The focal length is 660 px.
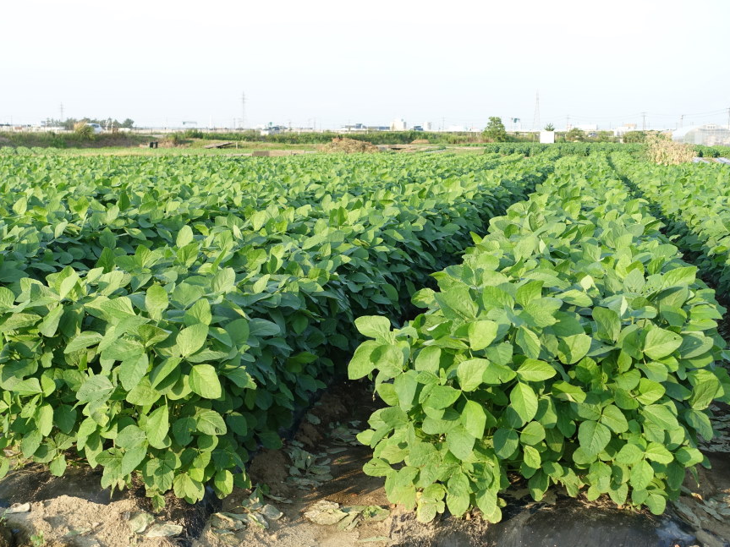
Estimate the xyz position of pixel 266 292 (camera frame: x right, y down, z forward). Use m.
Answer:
(-0.47, 0.09, 3.14)

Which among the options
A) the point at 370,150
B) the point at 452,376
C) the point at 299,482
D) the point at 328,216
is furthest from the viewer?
the point at 370,150

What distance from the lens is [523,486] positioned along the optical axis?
288 cm

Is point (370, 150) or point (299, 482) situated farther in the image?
point (370, 150)

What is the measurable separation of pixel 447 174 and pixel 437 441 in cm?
882

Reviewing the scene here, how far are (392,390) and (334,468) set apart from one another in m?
1.32

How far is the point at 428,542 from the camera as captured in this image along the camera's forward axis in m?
2.62

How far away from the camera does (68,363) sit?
272 cm

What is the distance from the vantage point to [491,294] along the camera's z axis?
8.44ft

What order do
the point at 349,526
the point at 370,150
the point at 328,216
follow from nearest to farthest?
the point at 349,526 → the point at 328,216 → the point at 370,150

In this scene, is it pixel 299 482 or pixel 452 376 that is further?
pixel 299 482

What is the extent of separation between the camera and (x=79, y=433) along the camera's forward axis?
2.60m

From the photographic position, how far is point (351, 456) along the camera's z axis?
388cm

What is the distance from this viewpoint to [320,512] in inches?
119

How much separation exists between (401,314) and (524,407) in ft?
10.1

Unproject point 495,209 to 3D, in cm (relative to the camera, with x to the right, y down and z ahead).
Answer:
(184, -91, 940)

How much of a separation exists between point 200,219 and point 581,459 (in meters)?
4.12

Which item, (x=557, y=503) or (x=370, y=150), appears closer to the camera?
(x=557, y=503)

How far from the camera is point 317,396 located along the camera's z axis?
4408mm

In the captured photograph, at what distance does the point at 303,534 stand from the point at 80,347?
1.23 m

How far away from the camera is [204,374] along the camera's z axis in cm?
235

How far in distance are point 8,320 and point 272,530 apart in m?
1.42

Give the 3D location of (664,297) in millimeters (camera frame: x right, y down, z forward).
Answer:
(1330, 105, 2972)
